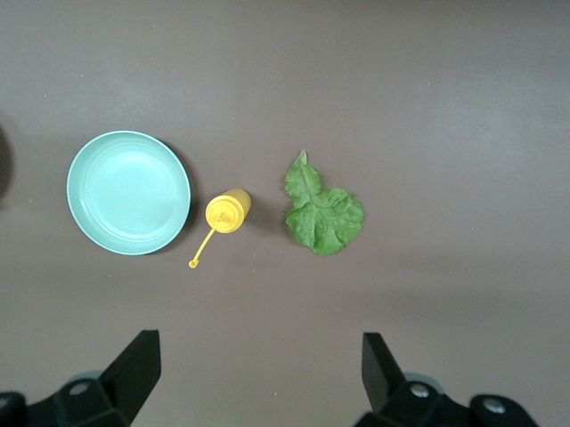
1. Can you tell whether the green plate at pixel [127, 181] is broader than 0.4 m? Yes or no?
No
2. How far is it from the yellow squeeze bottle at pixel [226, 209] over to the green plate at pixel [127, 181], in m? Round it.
0.24
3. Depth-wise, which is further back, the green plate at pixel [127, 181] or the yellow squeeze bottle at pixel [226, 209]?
green plate
